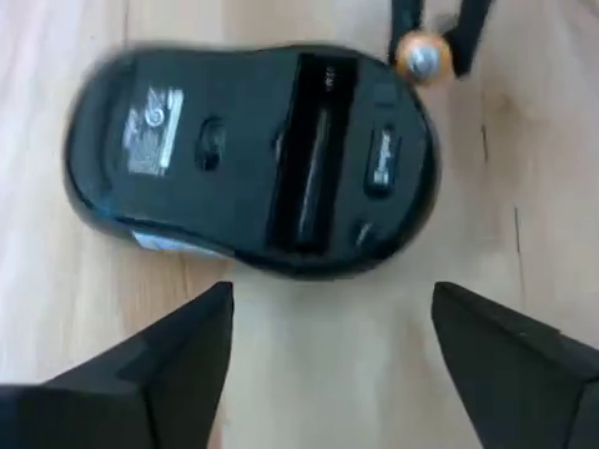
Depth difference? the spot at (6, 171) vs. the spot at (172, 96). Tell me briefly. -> Something like 26 mm.
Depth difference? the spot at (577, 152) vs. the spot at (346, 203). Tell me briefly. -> Something like 36 mm.
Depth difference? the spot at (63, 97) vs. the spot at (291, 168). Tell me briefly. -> Something like 42 mm.
